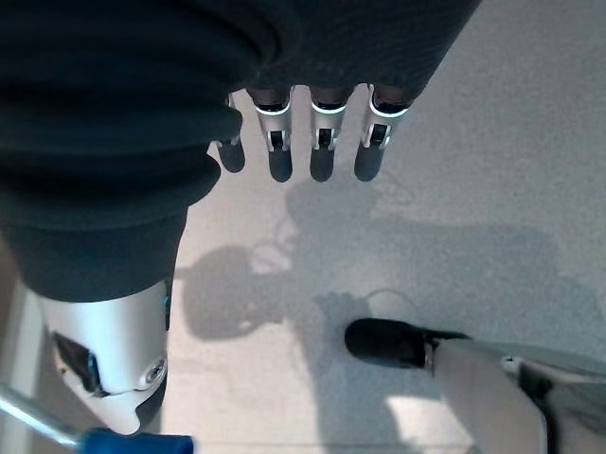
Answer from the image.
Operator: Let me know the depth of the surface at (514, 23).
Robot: 56.5 centimetres from the camera.
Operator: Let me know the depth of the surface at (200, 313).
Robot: 56.4 centimetres from the camera.
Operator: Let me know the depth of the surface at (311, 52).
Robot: 7.9 centimetres from the camera.
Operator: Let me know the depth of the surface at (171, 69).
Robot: 5.5 centimetres from the camera.
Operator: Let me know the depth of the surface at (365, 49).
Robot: 7.8 centimetres from the camera.
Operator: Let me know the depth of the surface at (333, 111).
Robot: 15.4 centimetres from the camera.
